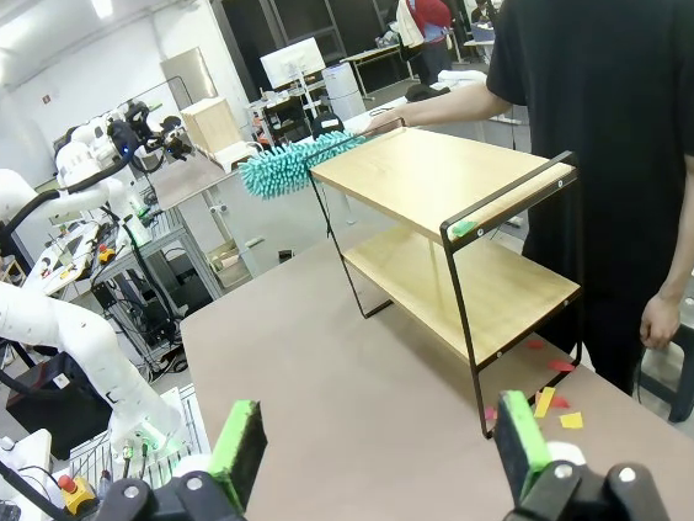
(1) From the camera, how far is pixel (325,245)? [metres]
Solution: 1.30 m
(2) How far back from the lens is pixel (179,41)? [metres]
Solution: 4.53 m
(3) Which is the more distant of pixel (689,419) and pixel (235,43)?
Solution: pixel (235,43)
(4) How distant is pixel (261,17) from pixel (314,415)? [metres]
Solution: 5.14 m
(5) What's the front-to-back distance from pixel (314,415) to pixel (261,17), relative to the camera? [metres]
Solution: 3.95 m
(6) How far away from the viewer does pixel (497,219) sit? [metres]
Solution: 0.46 m
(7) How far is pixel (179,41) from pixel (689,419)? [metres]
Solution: 5.49 m
